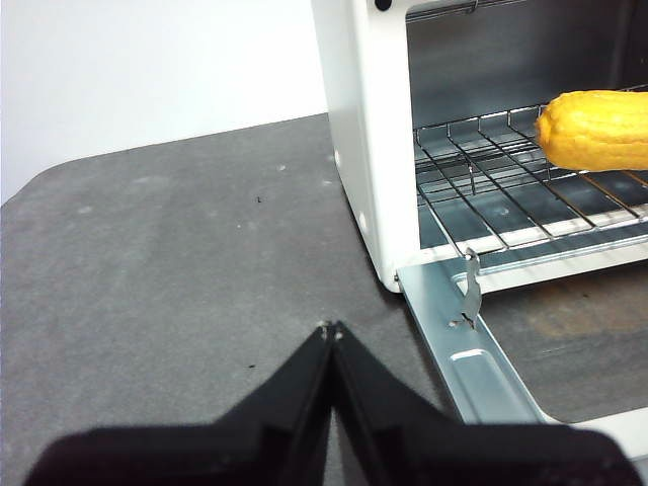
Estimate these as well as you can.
how do i move the hand so it points straight at the glossy yellow corn cob, left/right and up/down
Use centimeters. Round it. Format: JSON Use signs: + is right and down.
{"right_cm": 14, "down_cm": -4}
What lateral and vertical jog brings the TCP onto the line toward the oven in centimeters? Round it. Format: JSON Positive means right and down.
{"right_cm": 10, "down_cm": -6}
What is the projected distance from the fingertips to the oven along the approach direction in centimeters? Round it. Format: JSON
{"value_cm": 35}
If the end effector travels 10 centimeters straight along where it's pointed, does it stop short of the glossy yellow corn cob? Format: JSON
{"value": true}
